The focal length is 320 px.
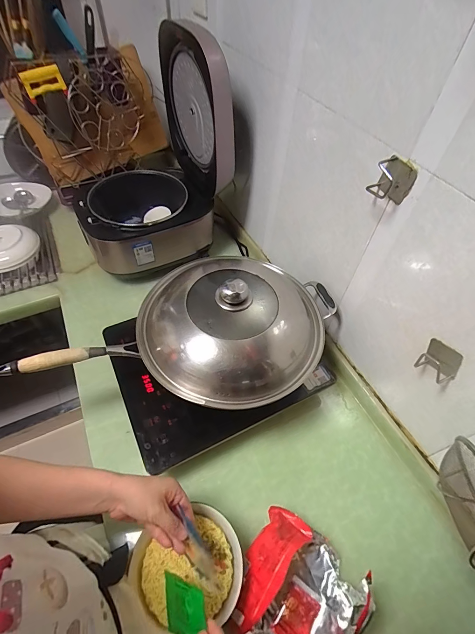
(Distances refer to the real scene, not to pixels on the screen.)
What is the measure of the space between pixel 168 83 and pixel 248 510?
0.987 metres

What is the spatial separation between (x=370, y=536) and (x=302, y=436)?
0.606ft

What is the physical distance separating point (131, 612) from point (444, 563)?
475 mm

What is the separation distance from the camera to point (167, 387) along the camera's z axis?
1.661ft

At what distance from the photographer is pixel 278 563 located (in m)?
0.445

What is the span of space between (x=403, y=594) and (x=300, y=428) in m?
0.278

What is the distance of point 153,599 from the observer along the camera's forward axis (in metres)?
0.422

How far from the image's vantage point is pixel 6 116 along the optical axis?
0.989 meters

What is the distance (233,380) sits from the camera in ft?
1.583

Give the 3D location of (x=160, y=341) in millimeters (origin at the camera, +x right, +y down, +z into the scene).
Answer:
(-149, 48, 608)

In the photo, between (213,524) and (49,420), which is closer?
(213,524)

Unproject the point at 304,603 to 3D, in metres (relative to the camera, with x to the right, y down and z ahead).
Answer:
(0.098, 0.421, 0.462)

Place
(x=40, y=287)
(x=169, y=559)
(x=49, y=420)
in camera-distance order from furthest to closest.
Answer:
(x=49, y=420) > (x=40, y=287) > (x=169, y=559)

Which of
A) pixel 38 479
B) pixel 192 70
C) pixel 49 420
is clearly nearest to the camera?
pixel 38 479

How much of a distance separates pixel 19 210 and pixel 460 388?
1.233 meters

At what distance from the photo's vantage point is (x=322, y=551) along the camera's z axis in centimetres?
50.0

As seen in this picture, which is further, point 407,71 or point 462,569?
point 462,569

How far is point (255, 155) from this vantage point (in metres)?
0.787

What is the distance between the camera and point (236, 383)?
48.5cm

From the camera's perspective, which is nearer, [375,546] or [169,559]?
[169,559]

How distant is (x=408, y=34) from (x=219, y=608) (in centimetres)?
75.4

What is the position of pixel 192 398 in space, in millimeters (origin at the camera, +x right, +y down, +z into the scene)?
(-70, 126, 487)

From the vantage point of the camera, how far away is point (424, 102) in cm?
37.2
